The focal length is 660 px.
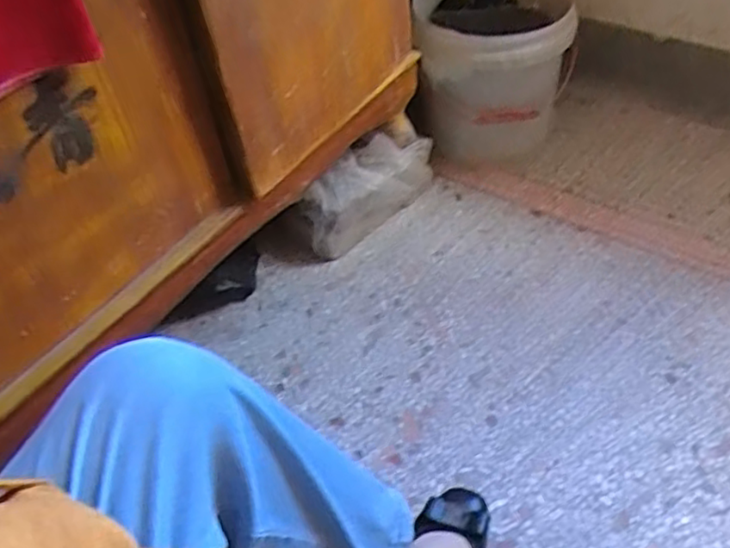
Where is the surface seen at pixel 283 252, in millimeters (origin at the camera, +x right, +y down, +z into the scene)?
(-132, -34, 1083)

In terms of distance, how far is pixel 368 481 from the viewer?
0.56 meters

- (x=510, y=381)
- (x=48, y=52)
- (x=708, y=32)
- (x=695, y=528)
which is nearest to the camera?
(x=48, y=52)

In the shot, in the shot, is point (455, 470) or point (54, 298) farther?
point (455, 470)

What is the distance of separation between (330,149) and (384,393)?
1.093 ft

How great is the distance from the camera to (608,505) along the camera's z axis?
744 mm

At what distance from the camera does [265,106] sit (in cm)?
74.3

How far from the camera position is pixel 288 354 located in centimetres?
93.8

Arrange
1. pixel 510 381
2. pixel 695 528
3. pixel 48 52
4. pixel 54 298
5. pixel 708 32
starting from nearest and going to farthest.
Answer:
pixel 48 52, pixel 54 298, pixel 695 528, pixel 510 381, pixel 708 32

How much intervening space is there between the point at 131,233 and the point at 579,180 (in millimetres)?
782

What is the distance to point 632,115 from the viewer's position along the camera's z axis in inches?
50.61

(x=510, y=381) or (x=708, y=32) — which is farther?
(x=708, y=32)

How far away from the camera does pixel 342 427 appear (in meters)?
0.85

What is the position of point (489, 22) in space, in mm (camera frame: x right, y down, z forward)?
(209, -422, 1109)

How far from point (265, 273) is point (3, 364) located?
1.498ft

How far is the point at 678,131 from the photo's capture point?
1230 millimetres

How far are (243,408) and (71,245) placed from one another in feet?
1.02

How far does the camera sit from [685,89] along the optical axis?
1253 mm

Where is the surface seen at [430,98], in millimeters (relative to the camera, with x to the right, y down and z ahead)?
(108, -287, 1085)

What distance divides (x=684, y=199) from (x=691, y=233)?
0.278 ft

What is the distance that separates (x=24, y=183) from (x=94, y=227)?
0.283 ft

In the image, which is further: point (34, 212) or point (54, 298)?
point (54, 298)

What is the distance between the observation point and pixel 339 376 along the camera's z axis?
35.46 inches
